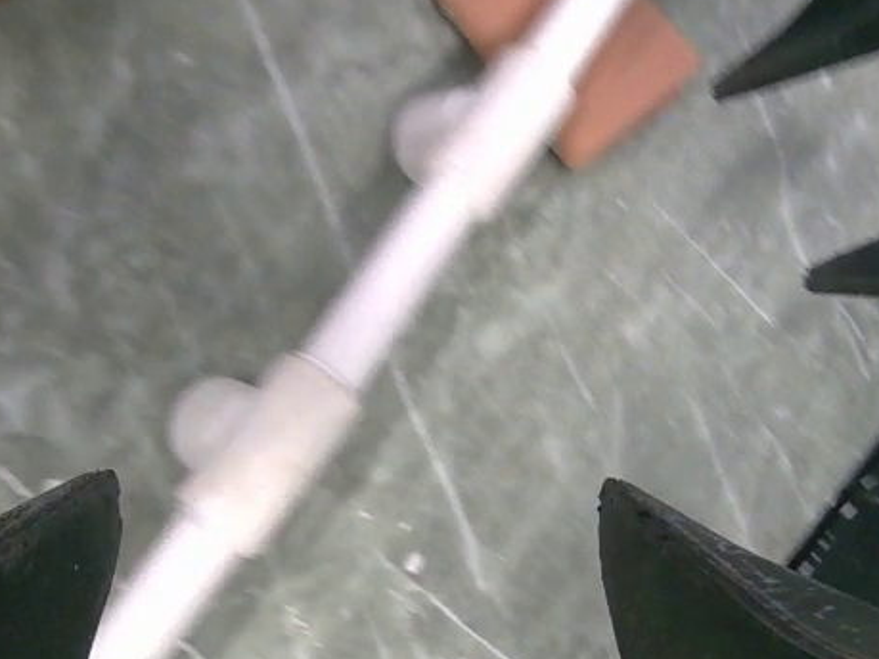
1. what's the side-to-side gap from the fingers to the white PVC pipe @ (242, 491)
left by 4 centimeters
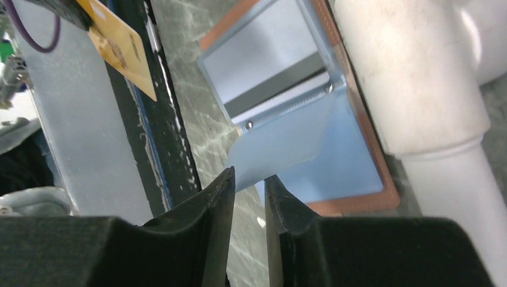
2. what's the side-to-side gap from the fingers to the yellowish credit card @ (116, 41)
left by 7 centimeters
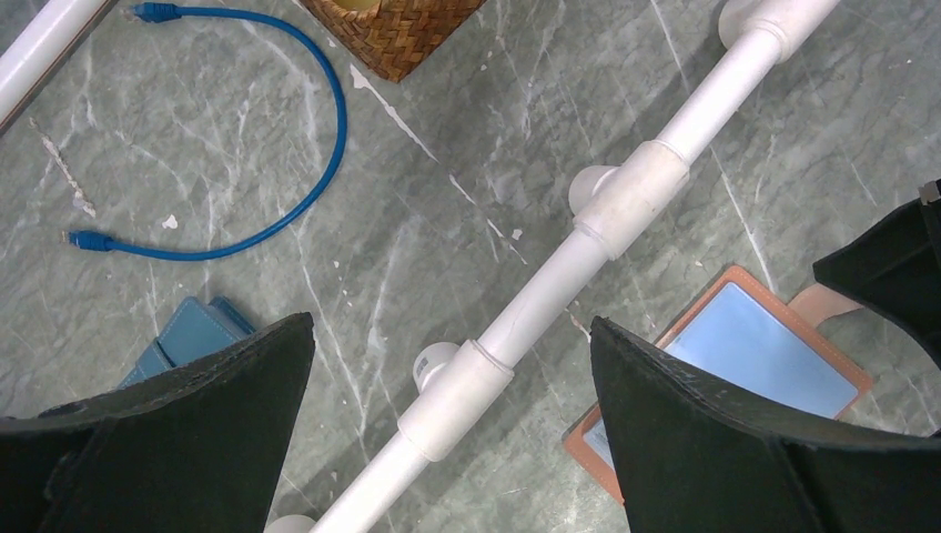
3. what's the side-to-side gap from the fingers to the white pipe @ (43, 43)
left by 32 centimeters
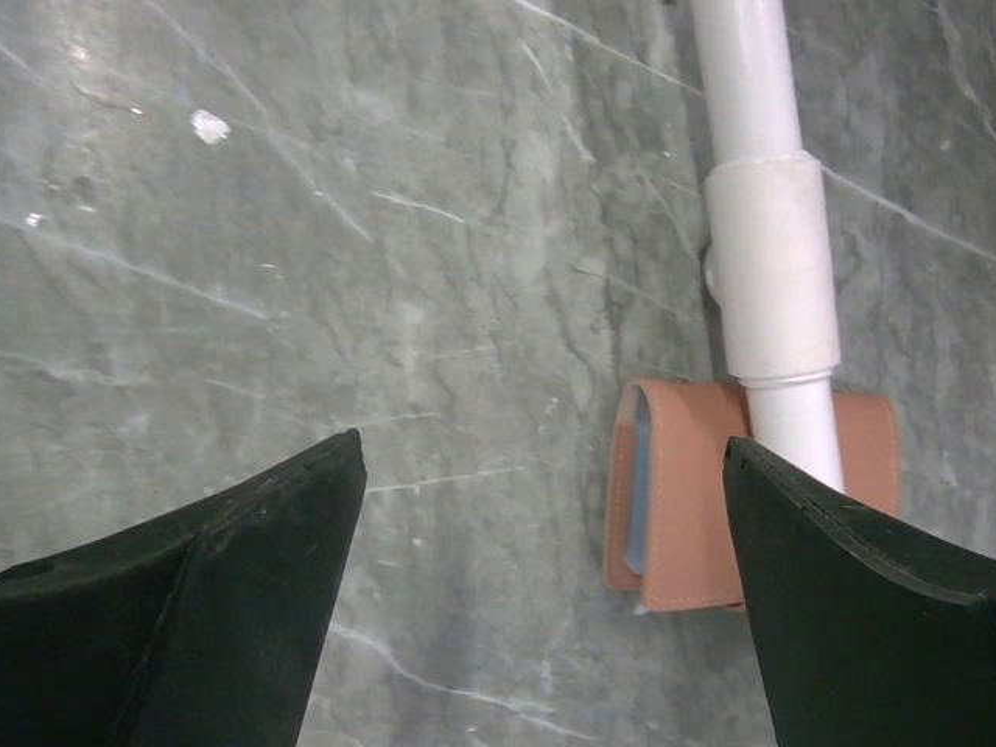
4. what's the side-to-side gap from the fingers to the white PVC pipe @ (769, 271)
right by 6 centimeters
